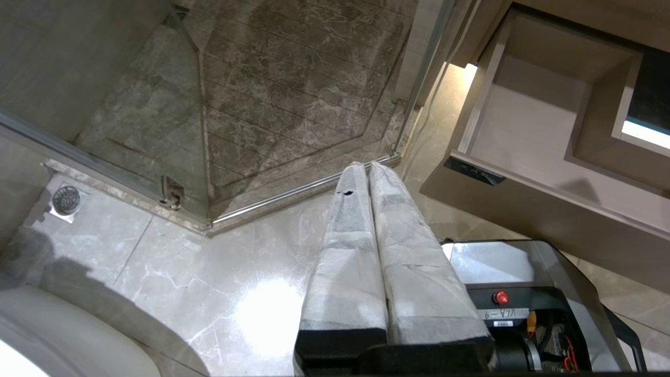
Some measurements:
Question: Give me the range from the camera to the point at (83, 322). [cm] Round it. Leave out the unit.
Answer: 85

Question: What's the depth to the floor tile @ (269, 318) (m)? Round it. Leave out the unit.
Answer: 0.90

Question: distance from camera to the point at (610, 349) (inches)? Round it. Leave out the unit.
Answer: 27

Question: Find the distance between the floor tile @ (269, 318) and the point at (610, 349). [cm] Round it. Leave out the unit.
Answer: 72

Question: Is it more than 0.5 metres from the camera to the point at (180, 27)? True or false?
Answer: True.

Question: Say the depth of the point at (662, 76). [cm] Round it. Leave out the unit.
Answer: 88

